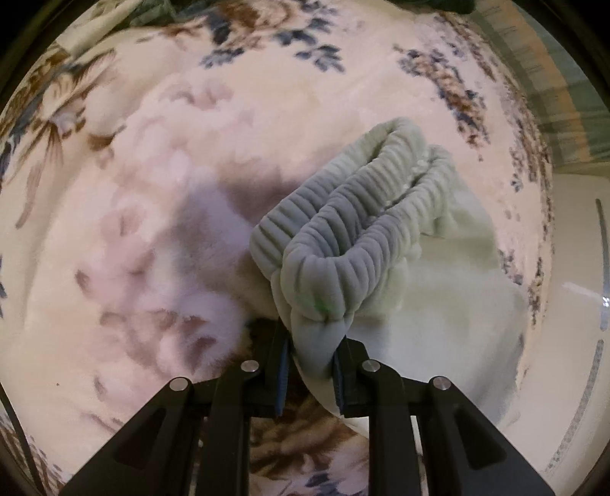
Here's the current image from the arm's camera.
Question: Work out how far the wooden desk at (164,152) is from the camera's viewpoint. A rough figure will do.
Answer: not in frame

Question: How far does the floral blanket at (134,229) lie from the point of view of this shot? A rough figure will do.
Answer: around 11 centimetres

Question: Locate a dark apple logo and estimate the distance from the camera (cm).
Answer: not in view

